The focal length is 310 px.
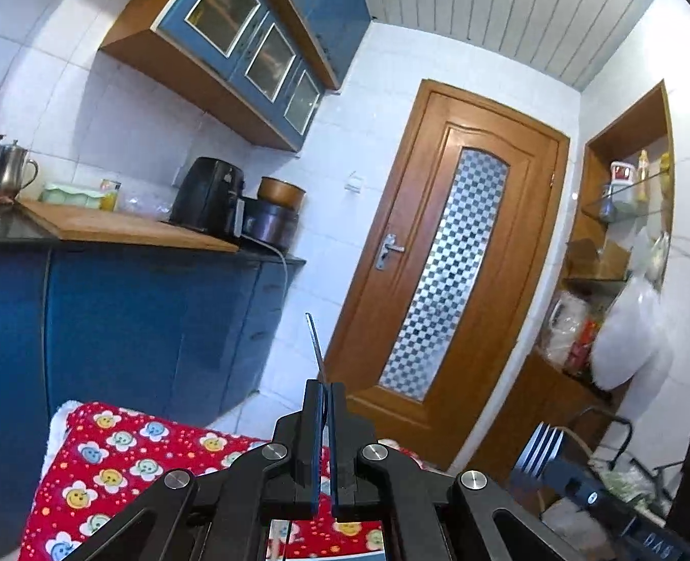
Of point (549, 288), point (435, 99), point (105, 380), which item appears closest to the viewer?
point (105, 380)

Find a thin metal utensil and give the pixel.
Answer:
(315, 343)

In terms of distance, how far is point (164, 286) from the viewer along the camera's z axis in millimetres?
699

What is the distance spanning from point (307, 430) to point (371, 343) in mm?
1462

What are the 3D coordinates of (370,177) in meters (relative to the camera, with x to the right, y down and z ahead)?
(0.128, -0.513, 1.505)

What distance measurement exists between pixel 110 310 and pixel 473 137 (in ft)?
5.414

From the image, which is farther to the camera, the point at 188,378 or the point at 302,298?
the point at 302,298

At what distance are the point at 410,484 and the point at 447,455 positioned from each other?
171.9cm

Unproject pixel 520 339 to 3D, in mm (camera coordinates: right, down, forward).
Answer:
(870, 273, 1362)

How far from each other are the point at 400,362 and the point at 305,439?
4.889ft

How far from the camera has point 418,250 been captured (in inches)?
57.75

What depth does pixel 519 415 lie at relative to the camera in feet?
3.559

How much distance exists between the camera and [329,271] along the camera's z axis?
1.553m

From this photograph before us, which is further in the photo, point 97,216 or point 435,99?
point 435,99

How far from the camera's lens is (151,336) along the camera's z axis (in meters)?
0.698

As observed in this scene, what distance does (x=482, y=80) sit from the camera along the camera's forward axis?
1.372 metres

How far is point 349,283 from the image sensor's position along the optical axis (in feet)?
5.038

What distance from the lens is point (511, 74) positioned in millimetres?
1338
